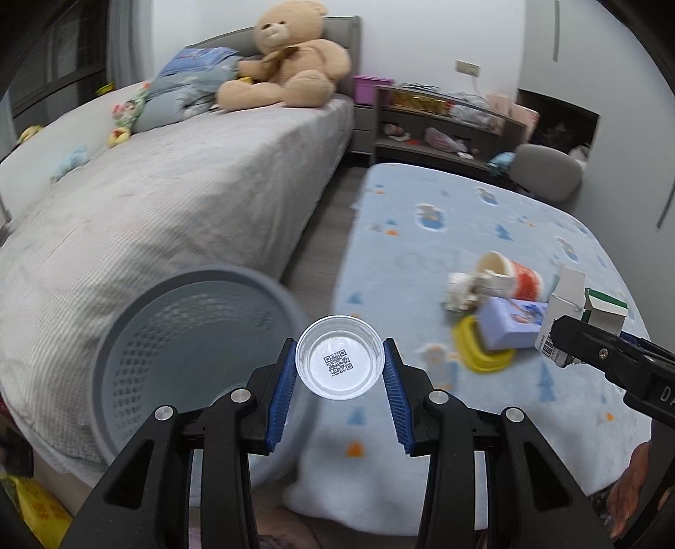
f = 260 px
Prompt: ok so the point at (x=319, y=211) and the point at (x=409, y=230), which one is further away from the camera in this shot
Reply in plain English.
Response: The point at (x=319, y=211), by depth.

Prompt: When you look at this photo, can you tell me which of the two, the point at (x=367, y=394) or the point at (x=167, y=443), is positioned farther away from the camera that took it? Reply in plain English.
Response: The point at (x=367, y=394), I'd say.

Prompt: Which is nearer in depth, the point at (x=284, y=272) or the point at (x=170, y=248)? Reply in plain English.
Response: The point at (x=170, y=248) is closer.

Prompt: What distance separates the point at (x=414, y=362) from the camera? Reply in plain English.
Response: The depth is 23.9 cm.

